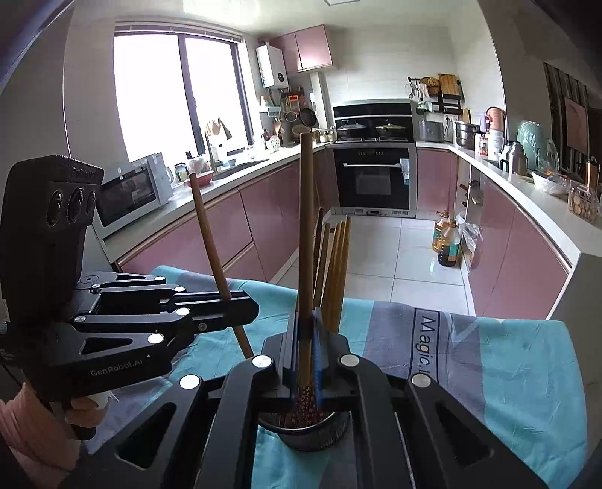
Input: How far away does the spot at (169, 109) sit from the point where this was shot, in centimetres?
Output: Roughly 127.0 cm from the viewpoint.
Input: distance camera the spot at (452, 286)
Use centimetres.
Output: Depth: 133.5 cm.
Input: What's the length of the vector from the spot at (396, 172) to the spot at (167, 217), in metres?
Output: roughly 2.027 m
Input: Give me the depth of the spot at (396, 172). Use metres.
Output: Roughly 2.021 m from the viewpoint.
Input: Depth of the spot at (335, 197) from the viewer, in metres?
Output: Looks like 2.449 m.
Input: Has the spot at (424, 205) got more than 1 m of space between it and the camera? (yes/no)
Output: yes
